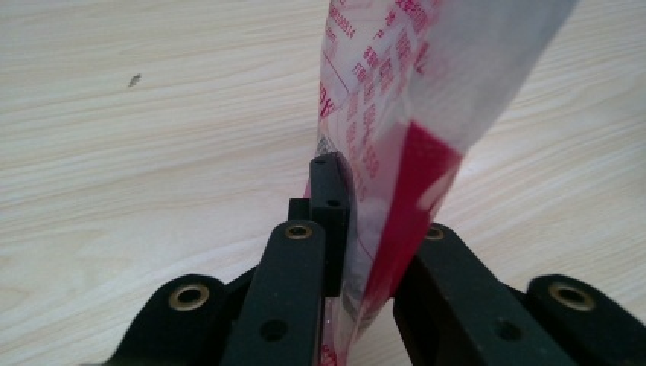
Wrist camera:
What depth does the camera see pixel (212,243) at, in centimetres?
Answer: 16.3 cm from the camera.
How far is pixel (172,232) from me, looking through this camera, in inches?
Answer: Depth: 6.5 in.
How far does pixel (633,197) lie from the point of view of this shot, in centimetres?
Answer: The camera is 20.0 cm from pixel (633,197).
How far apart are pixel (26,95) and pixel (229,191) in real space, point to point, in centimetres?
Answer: About 16.1 cm apart.
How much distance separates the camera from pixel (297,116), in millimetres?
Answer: I'd estimate 222 mm.
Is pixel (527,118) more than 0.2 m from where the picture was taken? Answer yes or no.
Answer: yes
